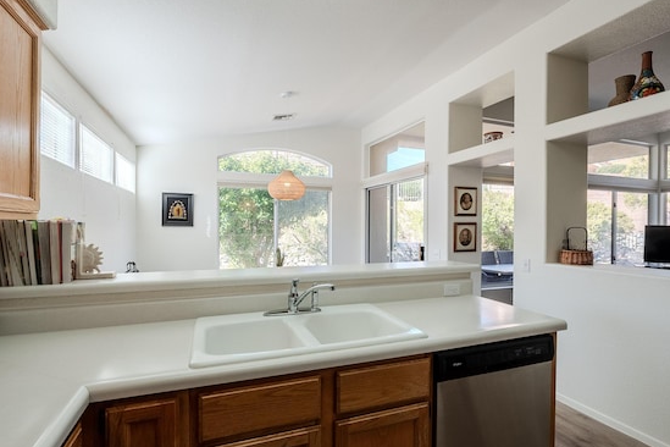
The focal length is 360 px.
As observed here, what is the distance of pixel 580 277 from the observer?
2.46m

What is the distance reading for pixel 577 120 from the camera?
95.8 inches

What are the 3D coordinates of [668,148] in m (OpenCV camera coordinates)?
(5.15, -1.16, 5.30)

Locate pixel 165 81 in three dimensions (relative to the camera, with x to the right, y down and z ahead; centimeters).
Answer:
(-144, -121, 312)

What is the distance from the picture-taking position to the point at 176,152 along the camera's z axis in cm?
560

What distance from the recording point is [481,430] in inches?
55.4

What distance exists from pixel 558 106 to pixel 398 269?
76.1 inches

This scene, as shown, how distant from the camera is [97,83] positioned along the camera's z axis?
3.12 meters

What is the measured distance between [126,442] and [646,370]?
2722 mm

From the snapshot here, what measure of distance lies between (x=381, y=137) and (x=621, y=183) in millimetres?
3639

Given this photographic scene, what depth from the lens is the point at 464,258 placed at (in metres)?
3.87

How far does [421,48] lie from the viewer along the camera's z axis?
3.08m

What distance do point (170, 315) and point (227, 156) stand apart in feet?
15.1

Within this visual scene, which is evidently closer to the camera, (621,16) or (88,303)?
(88,303)

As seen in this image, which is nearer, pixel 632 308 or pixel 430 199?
pixel 632 308

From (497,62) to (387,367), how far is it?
2986mm

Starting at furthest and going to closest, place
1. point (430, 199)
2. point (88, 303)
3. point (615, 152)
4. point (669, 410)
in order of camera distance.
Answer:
point (615, 152) > point (430, 199) > point (669, 410) > point (88, 303)

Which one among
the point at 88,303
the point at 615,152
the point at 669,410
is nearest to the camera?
the point at 88,303

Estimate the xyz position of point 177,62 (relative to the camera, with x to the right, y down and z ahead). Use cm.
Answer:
(-120, -123, 280)

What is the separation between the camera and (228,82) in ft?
11.0

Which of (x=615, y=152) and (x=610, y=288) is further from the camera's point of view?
(x=615, y=152)

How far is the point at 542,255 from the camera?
2.72 m

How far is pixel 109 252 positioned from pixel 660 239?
6.15m
